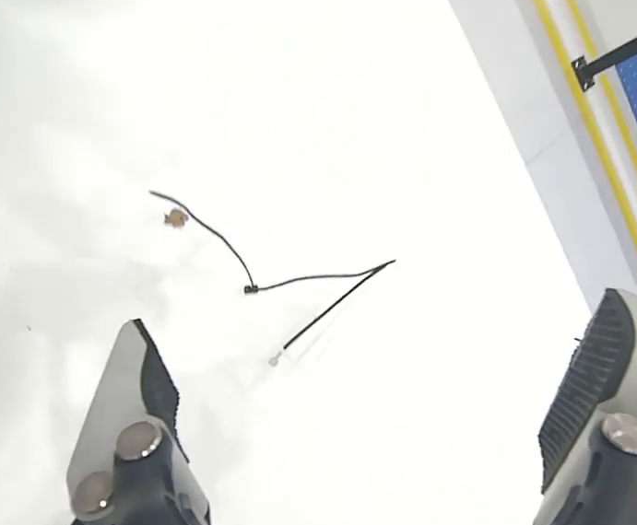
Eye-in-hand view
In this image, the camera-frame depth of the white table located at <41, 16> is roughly 26 cm.
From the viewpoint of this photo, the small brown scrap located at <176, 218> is 29 cm away.
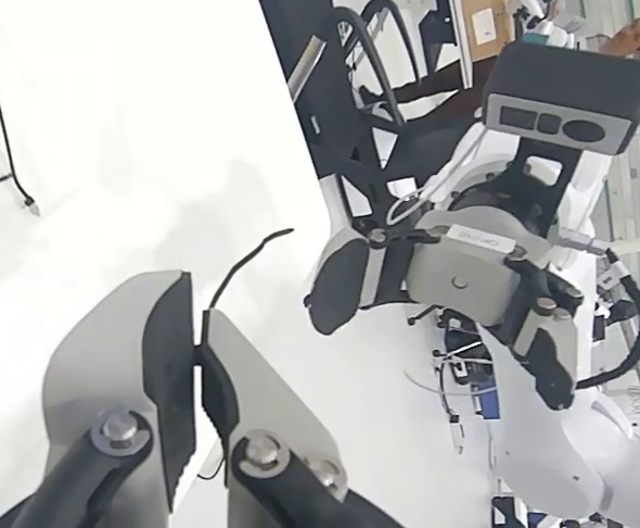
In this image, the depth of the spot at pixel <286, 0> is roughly 118 cm.
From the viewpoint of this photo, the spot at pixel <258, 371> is 11 cm away.
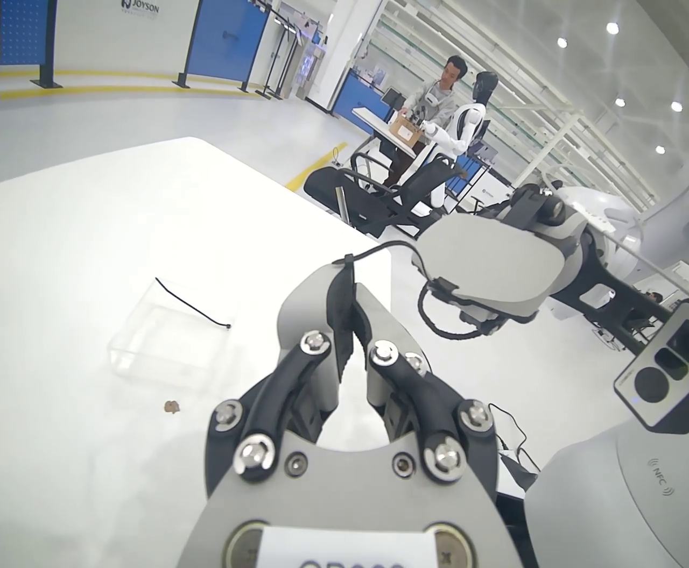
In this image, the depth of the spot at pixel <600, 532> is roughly 24 cm.
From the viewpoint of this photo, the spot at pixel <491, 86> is 211 cm away.
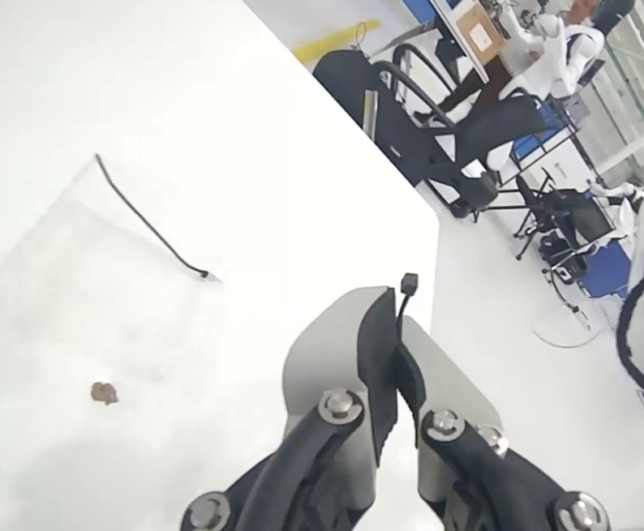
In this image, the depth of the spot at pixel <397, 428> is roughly 34 cm.
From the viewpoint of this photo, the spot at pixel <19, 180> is 26 cm away.
